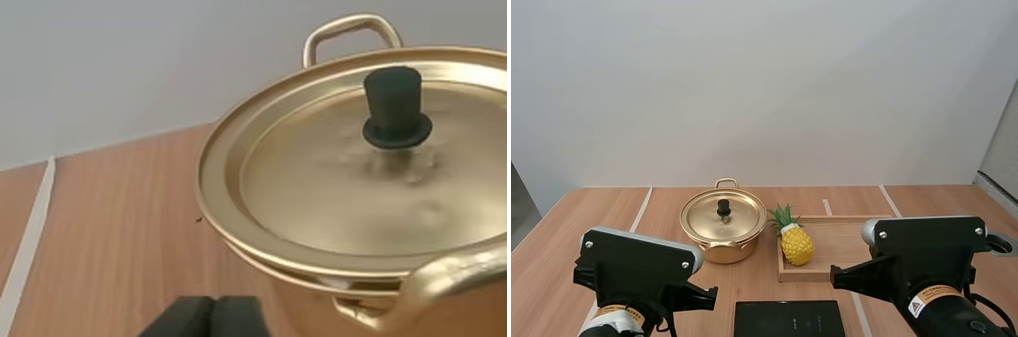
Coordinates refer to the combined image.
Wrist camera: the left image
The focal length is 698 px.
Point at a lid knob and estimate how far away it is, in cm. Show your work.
Pixel: (395, 107)
Endpoints: (397, 66), (397, 148)
Span in pixels = 148 - 66 = 82 px
Physical span ≈ 3.2 cm
Depth = focal length * physical span / span in pixels = 698 * 3.2 / 82 = 27.2 cm
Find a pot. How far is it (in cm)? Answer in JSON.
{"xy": [422, 243], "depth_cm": 23.3}
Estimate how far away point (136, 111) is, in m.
0.49
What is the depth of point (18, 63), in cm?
46.7
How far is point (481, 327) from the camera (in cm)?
23.9
